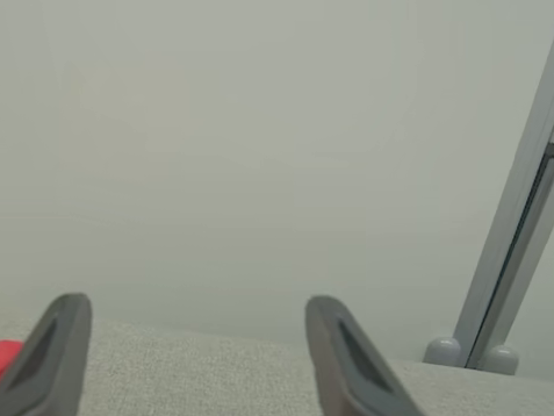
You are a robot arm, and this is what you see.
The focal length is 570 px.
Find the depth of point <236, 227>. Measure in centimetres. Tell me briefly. Point <236, 227> appears at a camera distance of 67.6 cm.
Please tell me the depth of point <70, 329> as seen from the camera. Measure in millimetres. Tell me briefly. The distance from the camera to point <70, 329> is 91 mm.
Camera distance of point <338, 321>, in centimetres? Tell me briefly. The range from the camera to point <338, 321> is 9.6 cm.
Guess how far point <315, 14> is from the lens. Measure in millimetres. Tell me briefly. The distance between the lens and point <315, 14> is 607 mm.
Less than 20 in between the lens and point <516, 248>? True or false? False
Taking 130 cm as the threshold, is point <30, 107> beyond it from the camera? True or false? False
